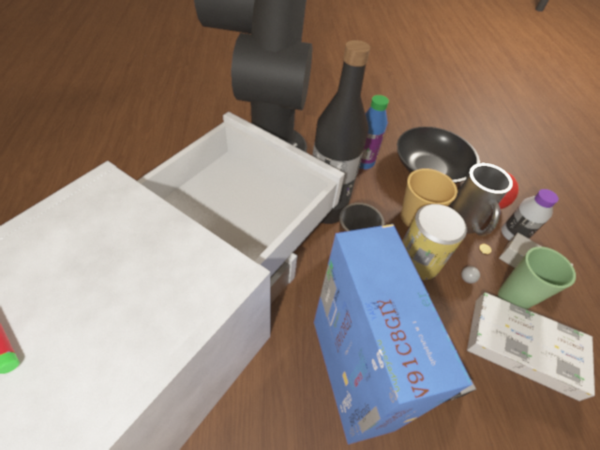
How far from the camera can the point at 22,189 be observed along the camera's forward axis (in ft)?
2.142

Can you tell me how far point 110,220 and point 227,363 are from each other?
0.207 meters

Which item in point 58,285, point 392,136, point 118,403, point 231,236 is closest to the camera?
point 118,403

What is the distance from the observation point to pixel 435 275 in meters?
0.587

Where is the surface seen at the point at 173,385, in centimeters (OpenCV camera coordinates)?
(-11.0, 14.0, 31.6)

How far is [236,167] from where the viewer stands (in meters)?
0.581

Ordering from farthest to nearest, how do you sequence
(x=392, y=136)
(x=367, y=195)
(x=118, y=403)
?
(x=392, y=136) > (x=367, y=195) > (x=118, y=403)

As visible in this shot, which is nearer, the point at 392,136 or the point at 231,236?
the point at 231,236

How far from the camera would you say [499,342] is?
0.505 meters

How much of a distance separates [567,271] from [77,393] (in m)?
0.604

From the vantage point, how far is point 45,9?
3.530 ft

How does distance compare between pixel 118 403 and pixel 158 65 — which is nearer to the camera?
pixel 118 403

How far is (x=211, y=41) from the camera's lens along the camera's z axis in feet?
3.368

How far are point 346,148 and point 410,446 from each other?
39.3 cm

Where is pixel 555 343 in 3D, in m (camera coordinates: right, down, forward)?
(0.358, 0.166, 0.510)

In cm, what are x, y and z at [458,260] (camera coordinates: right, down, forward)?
(27.3, 6.0, 62.3)

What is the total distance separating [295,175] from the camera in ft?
1.758

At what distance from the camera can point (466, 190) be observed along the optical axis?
0.608 m

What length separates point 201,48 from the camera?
3.283ft

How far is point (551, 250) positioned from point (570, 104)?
654 millimetres

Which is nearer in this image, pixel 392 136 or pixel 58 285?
pixel 58 285

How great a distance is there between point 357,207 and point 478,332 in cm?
24.7

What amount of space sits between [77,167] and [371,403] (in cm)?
67.0
